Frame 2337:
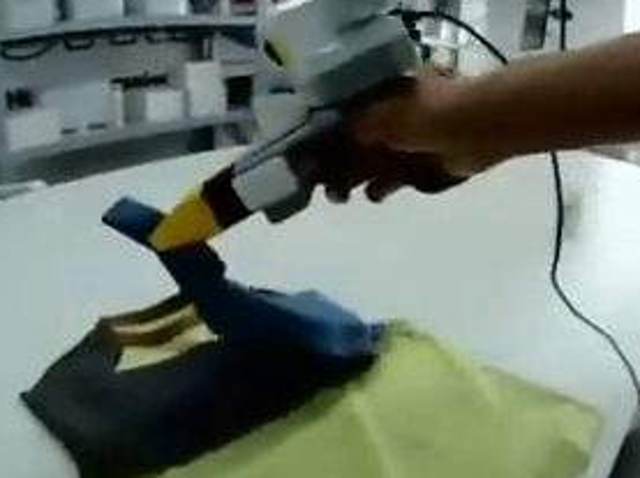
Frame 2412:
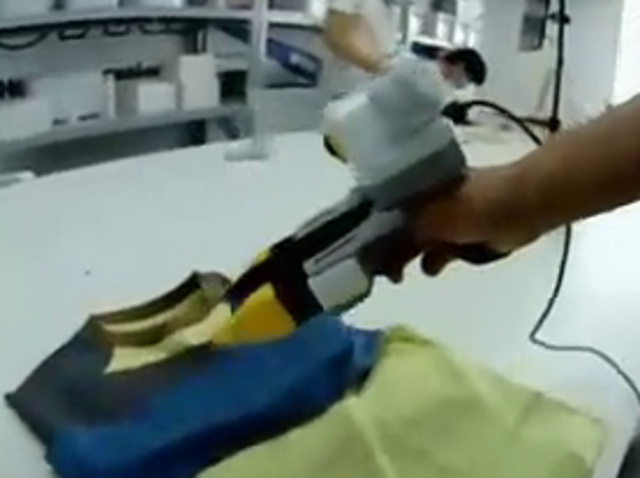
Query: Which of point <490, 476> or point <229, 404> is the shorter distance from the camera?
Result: point <490, 476>
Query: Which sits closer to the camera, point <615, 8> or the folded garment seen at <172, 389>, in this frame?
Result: the folded garment seen at <172, 389>
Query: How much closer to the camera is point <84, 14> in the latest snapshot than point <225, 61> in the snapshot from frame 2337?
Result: 1.328 m
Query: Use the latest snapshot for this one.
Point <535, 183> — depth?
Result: 0.281 m
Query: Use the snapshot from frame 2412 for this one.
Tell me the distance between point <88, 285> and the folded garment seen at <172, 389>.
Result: 0.247 m
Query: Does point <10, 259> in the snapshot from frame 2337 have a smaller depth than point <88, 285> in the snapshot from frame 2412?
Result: nope
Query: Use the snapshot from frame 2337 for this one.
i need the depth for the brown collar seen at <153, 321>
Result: 0.479 m
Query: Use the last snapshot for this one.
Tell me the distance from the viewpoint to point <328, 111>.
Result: 0.291 m
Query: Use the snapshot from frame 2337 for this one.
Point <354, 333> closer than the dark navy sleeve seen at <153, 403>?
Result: nope
